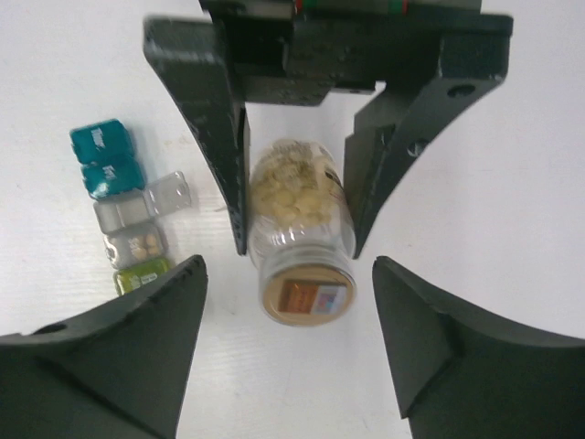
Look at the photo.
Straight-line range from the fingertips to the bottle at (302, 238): 0.014 m.
